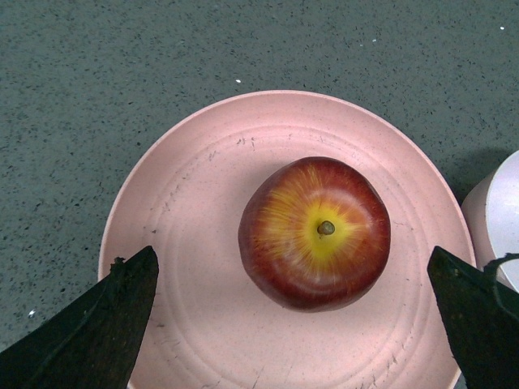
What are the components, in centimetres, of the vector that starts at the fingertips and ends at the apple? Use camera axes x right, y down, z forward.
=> (1.5, -0.4, 4.9)
